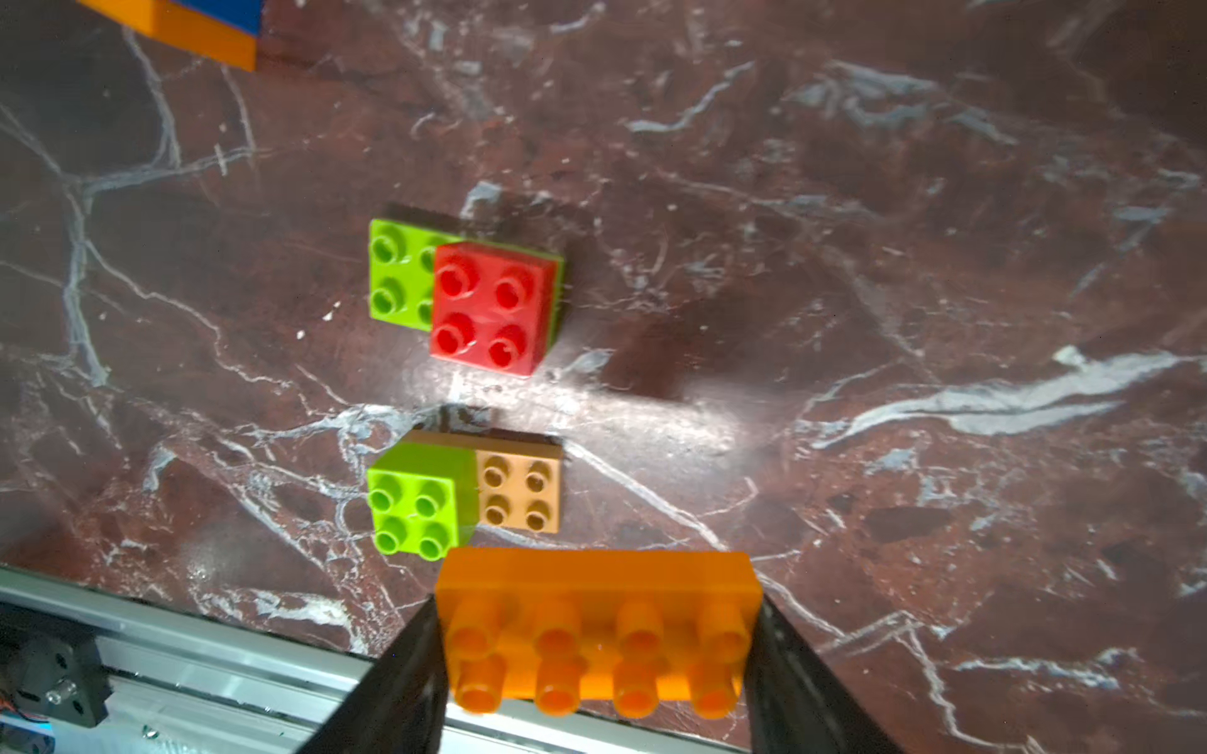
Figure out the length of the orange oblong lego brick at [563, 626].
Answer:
5.9 centimeters
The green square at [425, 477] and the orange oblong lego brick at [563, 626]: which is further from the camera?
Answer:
The green square
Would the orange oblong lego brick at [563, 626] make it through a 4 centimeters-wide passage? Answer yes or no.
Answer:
Yes
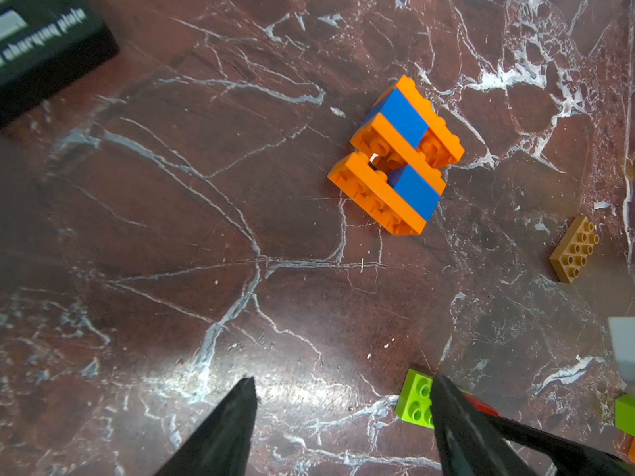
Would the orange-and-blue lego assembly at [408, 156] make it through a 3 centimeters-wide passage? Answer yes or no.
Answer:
No
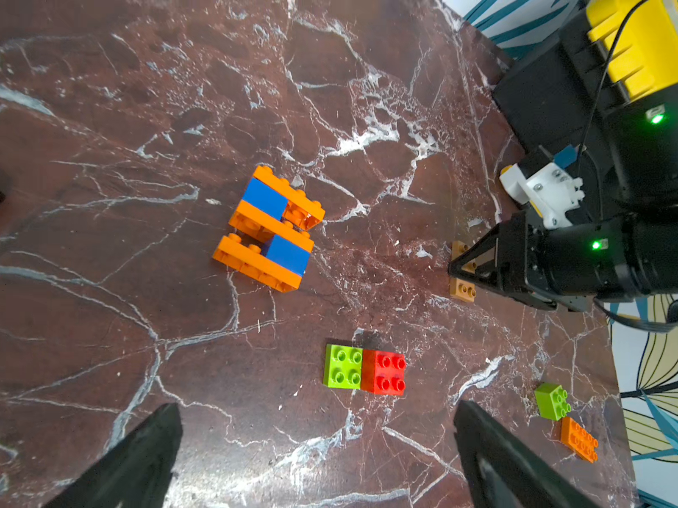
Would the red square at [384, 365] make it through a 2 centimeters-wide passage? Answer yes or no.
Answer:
No
